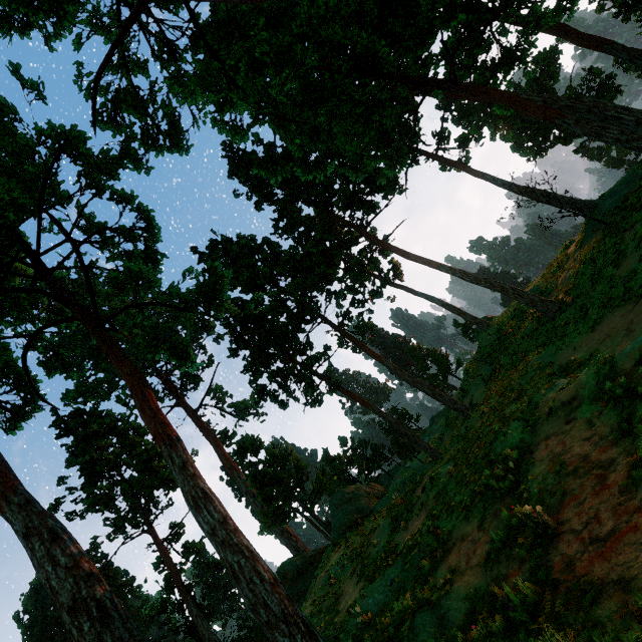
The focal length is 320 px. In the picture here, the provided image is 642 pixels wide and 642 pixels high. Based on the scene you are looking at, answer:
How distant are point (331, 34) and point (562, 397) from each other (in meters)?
14.3

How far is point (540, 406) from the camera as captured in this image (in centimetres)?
1212

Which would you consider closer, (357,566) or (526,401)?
(526,401)

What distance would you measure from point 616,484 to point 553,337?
15.0m

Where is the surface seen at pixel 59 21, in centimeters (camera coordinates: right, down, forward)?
(-1156, -1325, 1420)

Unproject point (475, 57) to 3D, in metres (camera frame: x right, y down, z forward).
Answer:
(6.40, -10.87, 13.25)

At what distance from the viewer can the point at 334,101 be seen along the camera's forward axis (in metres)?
10.3

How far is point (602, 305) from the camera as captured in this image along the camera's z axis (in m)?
15.4

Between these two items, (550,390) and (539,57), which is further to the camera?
(539,57)

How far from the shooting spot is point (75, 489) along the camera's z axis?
2720 cm

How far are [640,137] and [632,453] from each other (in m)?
11.0

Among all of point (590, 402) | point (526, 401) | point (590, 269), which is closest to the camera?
point (590, 402)

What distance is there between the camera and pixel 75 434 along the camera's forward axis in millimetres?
31734

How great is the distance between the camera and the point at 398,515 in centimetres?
1756

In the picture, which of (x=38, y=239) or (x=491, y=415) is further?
(x=491, y=415)

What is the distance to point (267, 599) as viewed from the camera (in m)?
6.62

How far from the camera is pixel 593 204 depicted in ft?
75.2

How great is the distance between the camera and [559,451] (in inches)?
362

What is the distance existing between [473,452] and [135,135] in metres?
18.9

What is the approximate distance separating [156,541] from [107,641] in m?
24.7

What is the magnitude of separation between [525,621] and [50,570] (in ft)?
35.4

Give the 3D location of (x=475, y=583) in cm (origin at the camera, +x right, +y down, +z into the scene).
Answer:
(385, 652, 797)

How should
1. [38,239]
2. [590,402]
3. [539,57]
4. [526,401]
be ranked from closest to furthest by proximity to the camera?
[590,402] → [38,239] → [526,401] → [539,57]
